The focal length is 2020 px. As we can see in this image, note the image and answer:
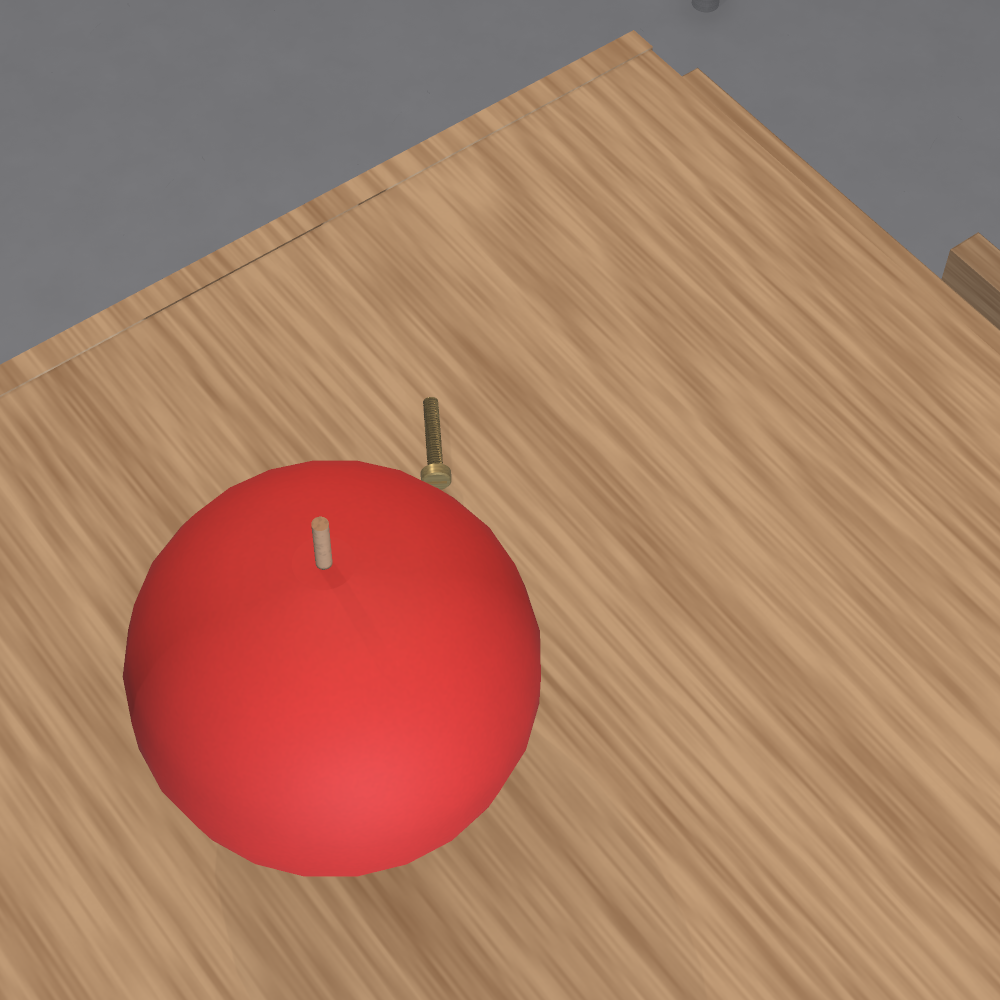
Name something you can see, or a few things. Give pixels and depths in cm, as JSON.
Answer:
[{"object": "bolt", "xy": [434, 447], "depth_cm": 37.9}]

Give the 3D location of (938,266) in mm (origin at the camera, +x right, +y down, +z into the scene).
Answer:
(403, -215, 1861)

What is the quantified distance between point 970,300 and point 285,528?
1.214 feet

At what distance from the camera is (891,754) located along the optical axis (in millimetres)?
348

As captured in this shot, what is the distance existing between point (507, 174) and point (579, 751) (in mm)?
136

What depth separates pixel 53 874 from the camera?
333 millimetres

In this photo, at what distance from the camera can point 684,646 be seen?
360 millimetres

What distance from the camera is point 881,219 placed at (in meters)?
1.893

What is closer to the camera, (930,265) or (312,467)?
(312,467)

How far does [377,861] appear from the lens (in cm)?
30.7

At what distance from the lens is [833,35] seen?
80.11 inches

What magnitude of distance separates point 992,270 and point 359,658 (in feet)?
1.220

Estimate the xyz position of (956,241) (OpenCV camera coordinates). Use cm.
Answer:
(42.4, -24.0, 187.9)

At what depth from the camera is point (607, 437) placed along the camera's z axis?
386 mm

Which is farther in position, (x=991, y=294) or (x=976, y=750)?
(x=991, y=294)

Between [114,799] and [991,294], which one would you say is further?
[991,294]

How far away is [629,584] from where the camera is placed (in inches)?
14.45
